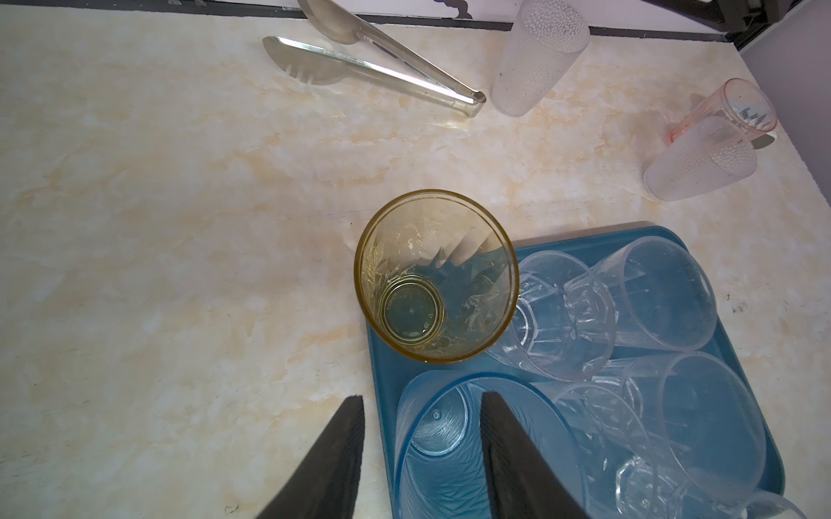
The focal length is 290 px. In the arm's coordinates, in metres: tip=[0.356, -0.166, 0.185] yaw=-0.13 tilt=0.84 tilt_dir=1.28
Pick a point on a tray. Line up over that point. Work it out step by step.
Tray: pixel (382, 373)
Spot straight below the gripper: (384, 383)
Gap right in the image ≈ -0.002 m
Gap up in the image ≈ 0.008 m
Image right, in the arm's axes = (cos(yaw), sin(yaw)) = (cos(-0.13), sin(-0.13)) = (0.992, -0.130)
Image up, in the arm's axes = (-sin(yaw), cos(yaw)) = (0.130, 0.992)
Move = gap right * image right + gap up * image up = -0.002 * (0.992, -0.130) + 0.008 * (0.130, 0.992) = (-0.001, 0.008) m
New position = tip + move = (0.356, -0.166) + (-0.001, 0.008) = (0.355, -0.158) m
Distance to move = sqrt((-0.001)^2 + 0.008^2) = 0.008 m
Already lined up (within 0.02 m)? 0.008 < 0.02, so yes
